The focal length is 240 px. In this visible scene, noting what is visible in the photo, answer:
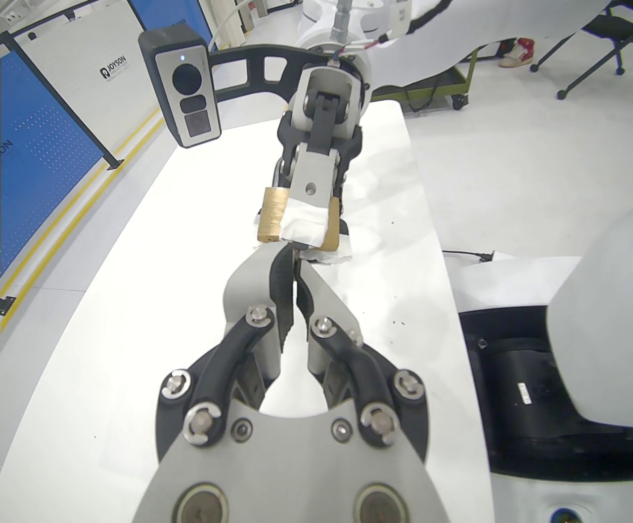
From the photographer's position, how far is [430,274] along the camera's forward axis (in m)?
0.292

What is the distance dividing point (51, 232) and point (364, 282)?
2355 millimetres

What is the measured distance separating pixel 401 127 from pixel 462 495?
558 millimetres

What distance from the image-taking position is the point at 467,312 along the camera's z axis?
0.500 m

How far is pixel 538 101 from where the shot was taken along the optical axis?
1.355m

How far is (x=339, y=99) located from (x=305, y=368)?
248 mm

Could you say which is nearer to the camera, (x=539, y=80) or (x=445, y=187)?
(x=445, y=187)

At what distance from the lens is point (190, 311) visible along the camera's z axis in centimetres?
33.9

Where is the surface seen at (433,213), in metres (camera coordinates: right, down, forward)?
(0.617, -0.231, 1.070)

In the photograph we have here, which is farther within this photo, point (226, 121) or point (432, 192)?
point (226, 121)

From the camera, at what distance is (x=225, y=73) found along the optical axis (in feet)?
9.785

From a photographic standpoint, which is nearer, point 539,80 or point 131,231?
point 131,231

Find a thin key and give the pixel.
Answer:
(297, 254)

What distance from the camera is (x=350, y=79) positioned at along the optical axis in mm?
143

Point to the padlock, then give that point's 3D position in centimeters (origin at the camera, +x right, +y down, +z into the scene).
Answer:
[272,212], at (-1.5, -2.8, 13.2)

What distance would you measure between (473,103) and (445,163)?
67.2 cm

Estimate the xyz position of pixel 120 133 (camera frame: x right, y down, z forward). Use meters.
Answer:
(-1.686, -1.225, 2.123)

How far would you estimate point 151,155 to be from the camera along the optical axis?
6.752ft

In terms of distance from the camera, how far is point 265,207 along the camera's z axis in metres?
0.134
